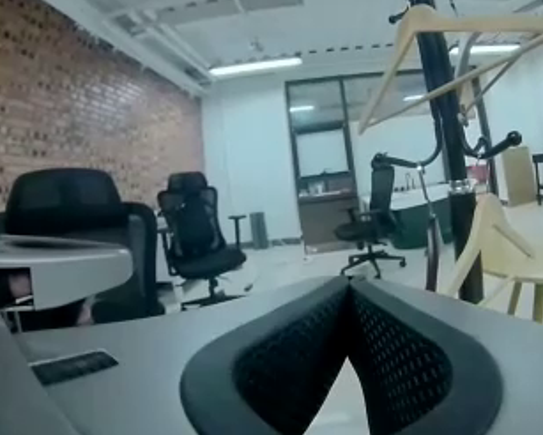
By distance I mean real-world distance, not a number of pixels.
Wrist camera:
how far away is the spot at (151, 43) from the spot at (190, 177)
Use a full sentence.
distance from the spot at (190, 177) to the spot at (151, 43) is roughly 7.0ft
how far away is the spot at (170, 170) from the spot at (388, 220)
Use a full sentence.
distance from the spot at (388, 220) to the spot at (170, 170) is roughly 10.5ft
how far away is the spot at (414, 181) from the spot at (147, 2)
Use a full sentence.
distance from the spot at (147, 2) to the spot at (414, 181) is roughly 16.8ft
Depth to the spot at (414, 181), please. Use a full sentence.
Relative to the camera, the spot at (414, 181) sits at a depth of 15.5ft.
